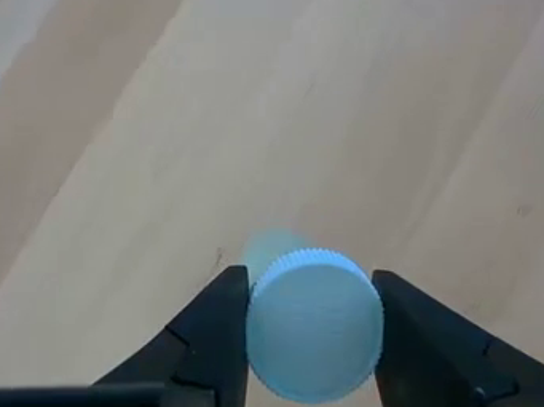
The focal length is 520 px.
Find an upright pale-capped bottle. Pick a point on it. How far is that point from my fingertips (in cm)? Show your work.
Where the fingertips would meet: pixel (319, 297), depth ≈ 11.0 cm
Upright pale-capped bottle: pixel (311, 324), depth ≈ 9.2 cm
Ahead = object depth - fingertip depth = 9.2 - 11.0 = -1.8 cm
Right of the fingertips ≈ -0.3 cm
Down from the fingertips ≈ 0.2 cm
Straight-line distance = sqrt(ahead^2 + right^2 + down^2) = sqrt((-1.8)^2 + (-0.3)^2 + 0.2^2) = 1.8 cm
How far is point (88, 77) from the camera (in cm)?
22.5
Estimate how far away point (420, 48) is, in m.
0.23
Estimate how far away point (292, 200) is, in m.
0.22
